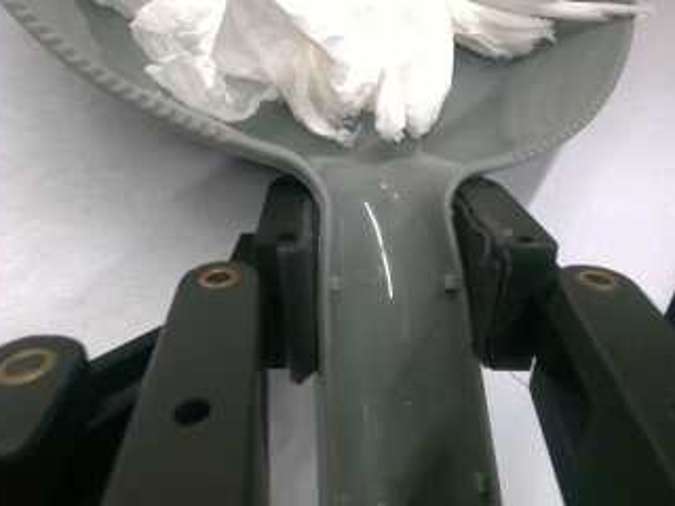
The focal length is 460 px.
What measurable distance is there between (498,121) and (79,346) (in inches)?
4.19

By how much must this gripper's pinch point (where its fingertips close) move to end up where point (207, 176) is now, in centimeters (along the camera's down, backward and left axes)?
(-1.5, -1.1, 4.1)

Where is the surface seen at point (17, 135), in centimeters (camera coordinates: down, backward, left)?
(-2.7, -10.9, 7.5)

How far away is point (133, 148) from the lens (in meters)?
0.115

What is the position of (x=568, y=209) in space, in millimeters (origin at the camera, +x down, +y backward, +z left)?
(-14, -144, -74)

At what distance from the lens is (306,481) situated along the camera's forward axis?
0.349 ft

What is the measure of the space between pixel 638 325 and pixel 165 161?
106 millimetres

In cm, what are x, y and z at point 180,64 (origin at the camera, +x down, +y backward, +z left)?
(-4.3, -10.4, 3.5)

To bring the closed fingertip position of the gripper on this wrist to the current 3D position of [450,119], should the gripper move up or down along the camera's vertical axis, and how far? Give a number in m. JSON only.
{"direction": "up", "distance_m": 0.032}

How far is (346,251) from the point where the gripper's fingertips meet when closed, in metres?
0.018

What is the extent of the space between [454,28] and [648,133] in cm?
8.7

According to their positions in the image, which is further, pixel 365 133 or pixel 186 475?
pixel 365 133

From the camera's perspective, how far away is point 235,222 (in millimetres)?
117

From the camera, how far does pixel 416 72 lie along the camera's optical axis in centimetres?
11.2

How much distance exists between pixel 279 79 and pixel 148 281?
5.7 centimetres

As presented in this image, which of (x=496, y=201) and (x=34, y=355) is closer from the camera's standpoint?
(x=34, y=355)

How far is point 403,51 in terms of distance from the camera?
0.112m

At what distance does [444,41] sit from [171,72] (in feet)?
0.225

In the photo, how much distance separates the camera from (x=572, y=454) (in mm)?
66

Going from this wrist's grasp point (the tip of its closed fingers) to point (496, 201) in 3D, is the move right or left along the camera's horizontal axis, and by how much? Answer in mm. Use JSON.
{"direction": "right", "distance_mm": 24}

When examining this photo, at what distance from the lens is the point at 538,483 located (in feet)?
0.394

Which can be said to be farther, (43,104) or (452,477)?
(43,104)

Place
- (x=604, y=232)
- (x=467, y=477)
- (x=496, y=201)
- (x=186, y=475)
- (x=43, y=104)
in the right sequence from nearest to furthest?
(x=186, y=475), (x=467, y=477), (x=496, y=201), (x=43, y=104), (x=604, y=232)

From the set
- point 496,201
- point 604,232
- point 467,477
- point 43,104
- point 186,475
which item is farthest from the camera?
point 604,232

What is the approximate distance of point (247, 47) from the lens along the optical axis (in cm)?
10.8

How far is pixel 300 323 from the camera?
0.267 feet

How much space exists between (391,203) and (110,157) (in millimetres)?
70
